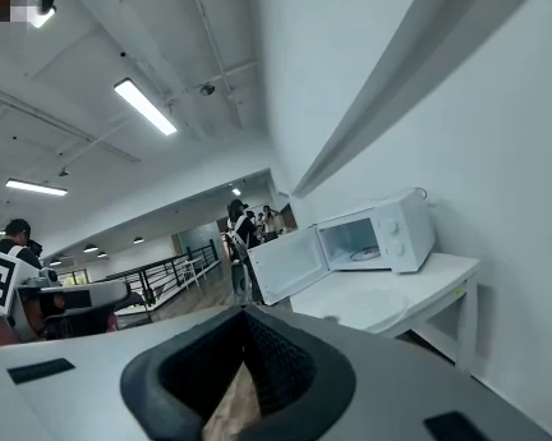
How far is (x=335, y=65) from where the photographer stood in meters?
0.760

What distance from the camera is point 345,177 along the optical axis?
5.114 feet

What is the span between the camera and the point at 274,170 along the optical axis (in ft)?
12.239

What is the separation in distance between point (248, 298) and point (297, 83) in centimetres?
227.2

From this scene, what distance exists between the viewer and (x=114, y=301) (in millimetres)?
167

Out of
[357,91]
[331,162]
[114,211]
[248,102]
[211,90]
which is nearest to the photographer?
[357,91]

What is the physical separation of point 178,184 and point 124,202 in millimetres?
1432

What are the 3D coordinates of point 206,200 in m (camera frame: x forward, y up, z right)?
(4.448, 0.494, -1.679)

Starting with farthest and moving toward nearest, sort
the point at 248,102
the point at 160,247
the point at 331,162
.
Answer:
the point at 160,247 > the point at 248,102 > the point at 331,162

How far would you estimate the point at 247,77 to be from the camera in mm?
2305

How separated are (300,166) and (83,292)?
222.6 centimetres

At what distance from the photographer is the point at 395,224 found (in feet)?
1.991

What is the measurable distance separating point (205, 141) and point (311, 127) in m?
3.016

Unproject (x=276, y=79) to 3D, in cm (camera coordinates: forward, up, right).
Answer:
(168.2, 140.8, 4.3)

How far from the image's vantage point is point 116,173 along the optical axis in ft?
11.615

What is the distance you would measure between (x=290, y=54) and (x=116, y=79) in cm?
231.0

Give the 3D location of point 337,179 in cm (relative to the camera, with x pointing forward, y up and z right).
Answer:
(172.6, 36.7, 56.9)

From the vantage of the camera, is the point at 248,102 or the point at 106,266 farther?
the point at 106,266

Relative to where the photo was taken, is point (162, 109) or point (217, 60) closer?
point (217, 60)

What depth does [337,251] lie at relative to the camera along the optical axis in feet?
3.350

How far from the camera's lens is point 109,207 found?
138.94 inches

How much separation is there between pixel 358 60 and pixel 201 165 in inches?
142.69

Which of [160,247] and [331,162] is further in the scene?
[160,247]
